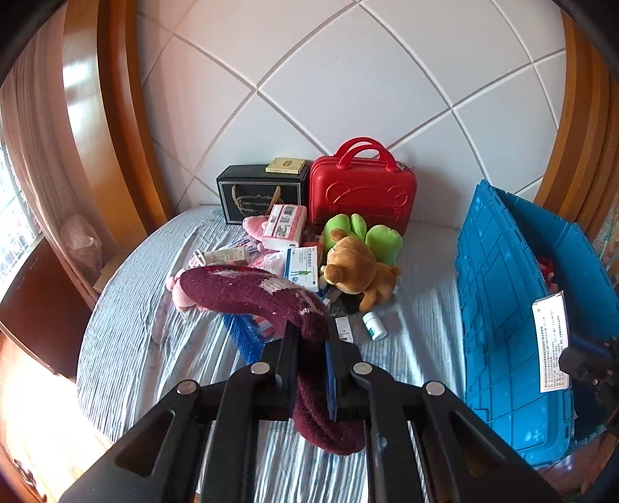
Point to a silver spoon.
I don't see a silver spoon.
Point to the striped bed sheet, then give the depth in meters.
147,341, 0.467 m
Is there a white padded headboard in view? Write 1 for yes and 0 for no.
1
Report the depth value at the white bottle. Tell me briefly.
Estimated at 0.482 m.
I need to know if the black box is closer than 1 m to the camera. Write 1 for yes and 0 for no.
1
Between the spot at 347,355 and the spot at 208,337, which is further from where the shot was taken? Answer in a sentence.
The spot at 208,337 is the farther one.
